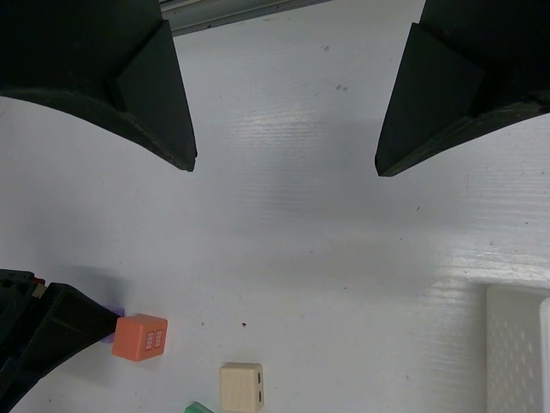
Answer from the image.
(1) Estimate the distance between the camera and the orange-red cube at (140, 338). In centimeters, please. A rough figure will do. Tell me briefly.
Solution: Roughly 27 cm from the viewpoint.
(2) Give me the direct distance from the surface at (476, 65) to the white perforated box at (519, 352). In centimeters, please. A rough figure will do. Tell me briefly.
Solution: Close to 12 cm.
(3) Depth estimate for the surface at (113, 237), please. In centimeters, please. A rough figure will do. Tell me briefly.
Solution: 34 cm or so.
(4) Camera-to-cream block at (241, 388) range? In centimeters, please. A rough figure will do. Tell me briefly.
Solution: Approximately 24 cm.
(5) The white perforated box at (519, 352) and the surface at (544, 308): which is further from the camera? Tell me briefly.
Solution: That's the white perforated box at (519, 352).
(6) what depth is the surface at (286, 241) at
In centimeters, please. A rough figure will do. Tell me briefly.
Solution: About 26 cm from the camera.
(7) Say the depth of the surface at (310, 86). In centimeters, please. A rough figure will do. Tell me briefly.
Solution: I'd say 28 cm.
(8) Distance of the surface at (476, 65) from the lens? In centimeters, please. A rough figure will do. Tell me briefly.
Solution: The camera is 8 cm from the surface at (476, 65).
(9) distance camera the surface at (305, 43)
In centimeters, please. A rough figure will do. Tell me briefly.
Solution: Depth: 29 cm.
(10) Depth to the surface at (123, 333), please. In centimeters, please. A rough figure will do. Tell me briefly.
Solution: That's 27 cm.
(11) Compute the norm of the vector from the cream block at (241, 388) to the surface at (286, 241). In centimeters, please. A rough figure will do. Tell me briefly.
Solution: Around 11 cm, point to point.
